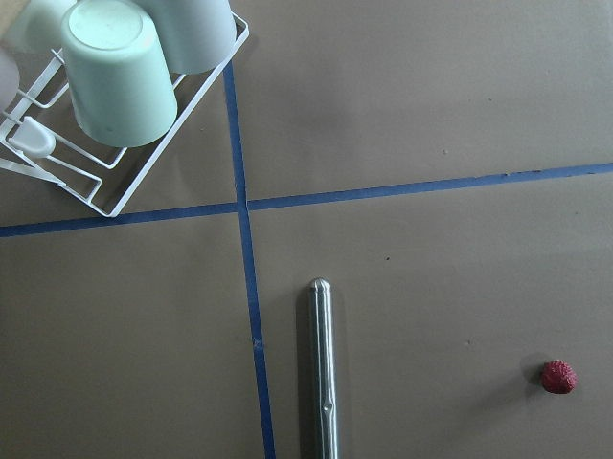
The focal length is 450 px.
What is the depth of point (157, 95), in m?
0.32
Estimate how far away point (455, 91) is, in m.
0.45
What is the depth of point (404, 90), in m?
0.44
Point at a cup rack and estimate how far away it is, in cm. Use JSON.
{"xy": [101, 163], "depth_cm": 39.5}
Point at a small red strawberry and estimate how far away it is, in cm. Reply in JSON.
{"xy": [558, 378], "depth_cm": 41.9}
